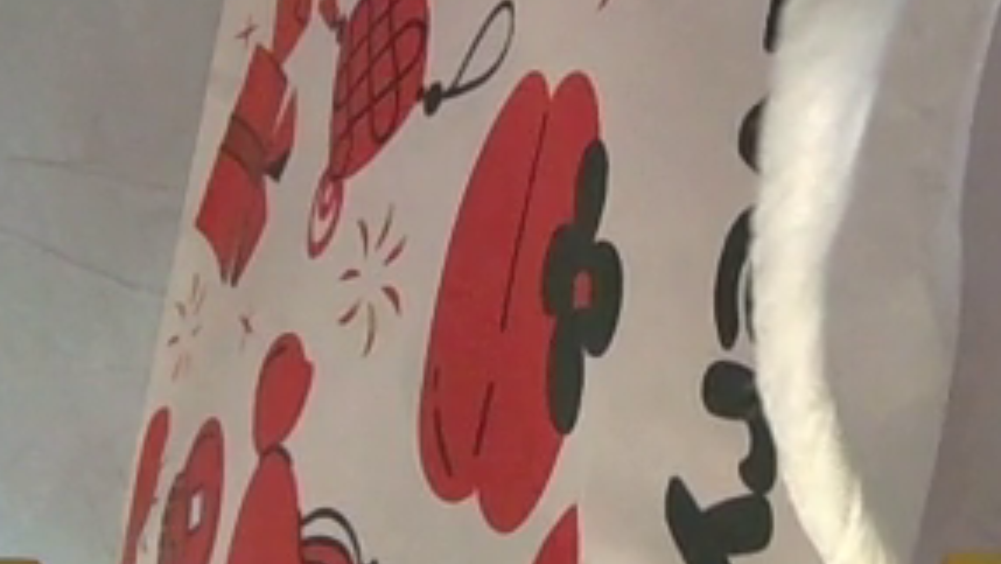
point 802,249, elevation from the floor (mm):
250
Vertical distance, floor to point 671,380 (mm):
226
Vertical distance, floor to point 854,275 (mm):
253
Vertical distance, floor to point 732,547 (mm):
239
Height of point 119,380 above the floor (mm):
0
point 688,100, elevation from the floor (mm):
221
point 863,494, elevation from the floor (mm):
257
